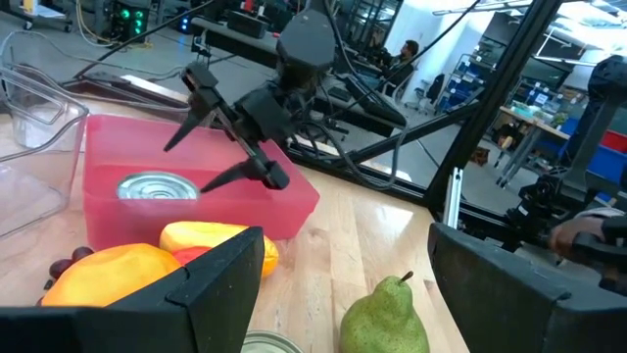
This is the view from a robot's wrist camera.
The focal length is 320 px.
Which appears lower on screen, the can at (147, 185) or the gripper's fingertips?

The gripper's fingertips

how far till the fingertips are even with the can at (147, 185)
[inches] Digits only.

9

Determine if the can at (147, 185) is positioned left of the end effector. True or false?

True

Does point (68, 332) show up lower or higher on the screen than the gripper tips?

Lower

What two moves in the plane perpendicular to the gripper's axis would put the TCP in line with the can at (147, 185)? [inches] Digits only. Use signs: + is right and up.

[-8, -3]

